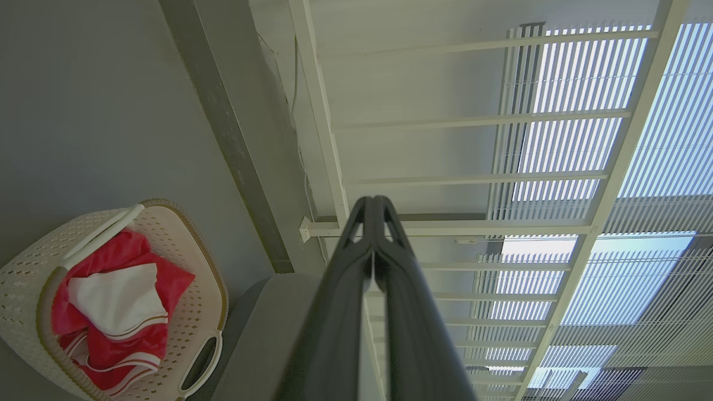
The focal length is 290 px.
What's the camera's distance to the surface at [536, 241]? roughly 106.8 cm
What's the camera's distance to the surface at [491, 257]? roughly 113.7 cm
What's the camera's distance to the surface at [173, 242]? roughly 47.2 cm
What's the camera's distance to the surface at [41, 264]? roughly 30.0 cm
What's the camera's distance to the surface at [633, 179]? roughly 99.4 cm
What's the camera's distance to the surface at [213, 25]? roughly 61.8 cm
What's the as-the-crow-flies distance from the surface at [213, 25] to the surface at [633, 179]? roughly 140.6 cm
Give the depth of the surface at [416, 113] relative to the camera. roughly 102.2 cm
